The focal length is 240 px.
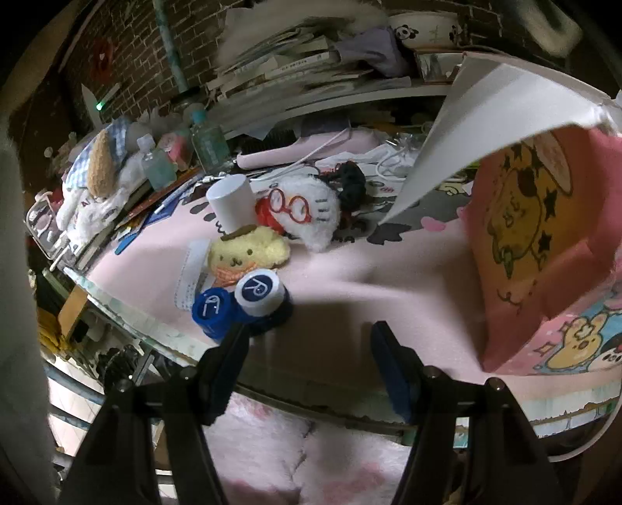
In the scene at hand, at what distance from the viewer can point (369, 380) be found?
4.50 inches

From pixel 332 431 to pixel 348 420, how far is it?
18.0 cm

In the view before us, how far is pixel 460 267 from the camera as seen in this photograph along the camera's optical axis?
0.15 meters

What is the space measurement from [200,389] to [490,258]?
16.2cm

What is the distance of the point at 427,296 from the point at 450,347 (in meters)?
0.04

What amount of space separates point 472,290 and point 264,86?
0.38 meters

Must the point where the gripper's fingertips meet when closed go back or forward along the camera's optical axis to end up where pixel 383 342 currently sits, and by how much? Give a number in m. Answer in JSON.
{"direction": "back", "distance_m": 0.032}

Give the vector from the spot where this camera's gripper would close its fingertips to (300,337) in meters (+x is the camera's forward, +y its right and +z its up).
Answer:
(0.012, -0.007, -0.009)

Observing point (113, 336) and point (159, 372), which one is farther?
point (113, 336)

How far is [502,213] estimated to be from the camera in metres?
0.11

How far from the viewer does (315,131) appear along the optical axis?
30.3 centimetres

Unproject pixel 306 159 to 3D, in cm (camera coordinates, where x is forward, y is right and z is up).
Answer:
(29.2, -0.6, 13.4)

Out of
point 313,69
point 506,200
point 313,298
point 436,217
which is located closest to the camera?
point 506,200

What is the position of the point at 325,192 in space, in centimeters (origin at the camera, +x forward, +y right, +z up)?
(16.3, 1.1, 5.0)

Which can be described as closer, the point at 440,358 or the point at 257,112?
the point at 440,358

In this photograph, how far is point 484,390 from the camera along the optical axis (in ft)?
0.20

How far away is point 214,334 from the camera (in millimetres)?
131

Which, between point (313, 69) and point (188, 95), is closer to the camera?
point (313, 69)

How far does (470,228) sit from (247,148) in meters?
0.29

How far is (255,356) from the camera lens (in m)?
0.14

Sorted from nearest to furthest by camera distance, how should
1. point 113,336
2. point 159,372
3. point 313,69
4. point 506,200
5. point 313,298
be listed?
point 506,200
point 313,298
point 313,69
point 159,372
point 113,336

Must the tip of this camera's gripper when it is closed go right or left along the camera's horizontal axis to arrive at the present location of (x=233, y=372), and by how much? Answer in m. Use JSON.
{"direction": "left", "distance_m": 0.035}

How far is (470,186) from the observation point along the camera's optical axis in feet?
0.66

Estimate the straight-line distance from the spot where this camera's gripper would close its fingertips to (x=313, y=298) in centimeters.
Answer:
3.2

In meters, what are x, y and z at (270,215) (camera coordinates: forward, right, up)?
(0.199, -0.035, 0.040)

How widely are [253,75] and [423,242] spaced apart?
0.39 m

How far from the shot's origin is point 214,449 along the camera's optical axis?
22.7cm
